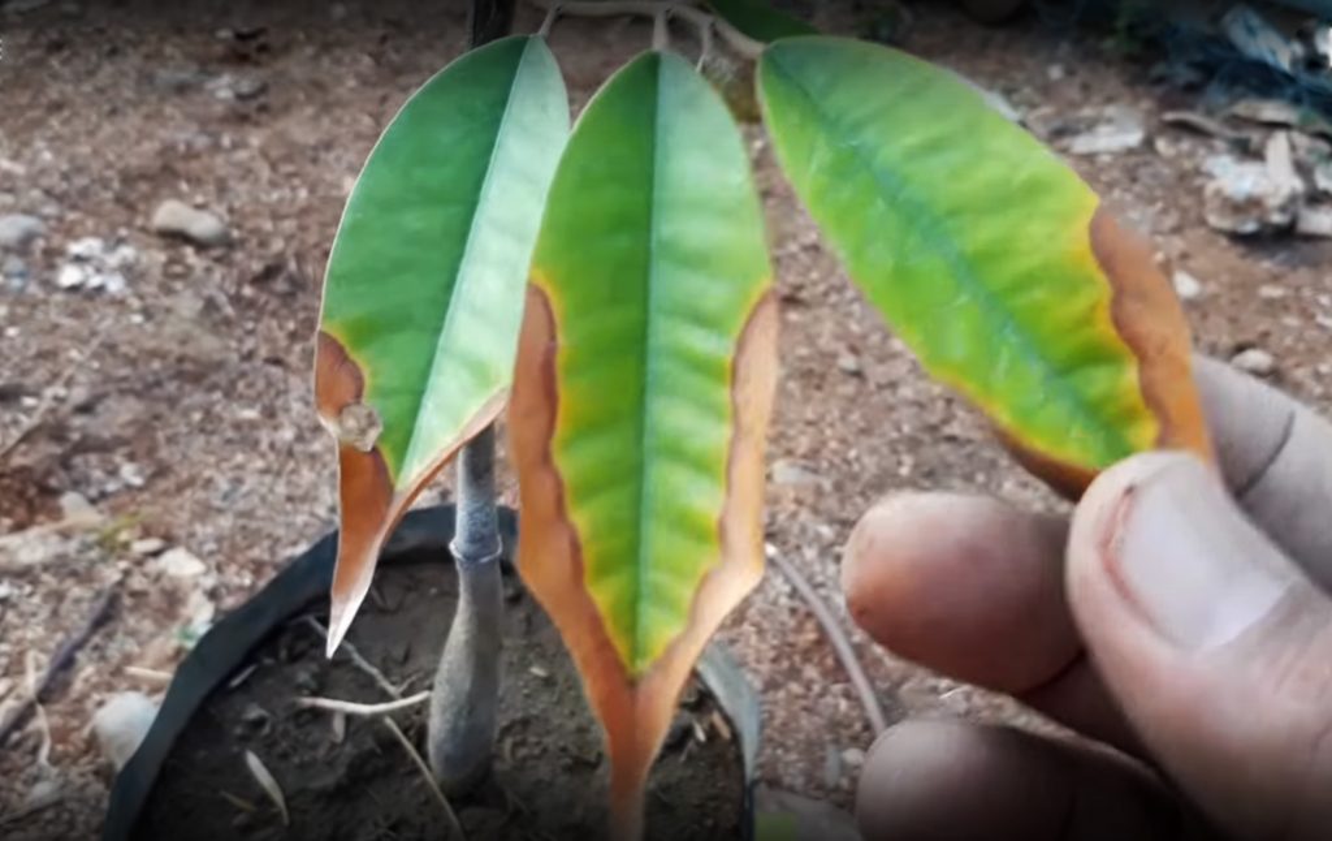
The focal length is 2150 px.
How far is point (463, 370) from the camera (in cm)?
30.1
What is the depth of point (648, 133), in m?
0.303
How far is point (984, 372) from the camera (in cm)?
29.3
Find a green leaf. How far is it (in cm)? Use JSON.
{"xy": [433, 283], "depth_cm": 30.5}
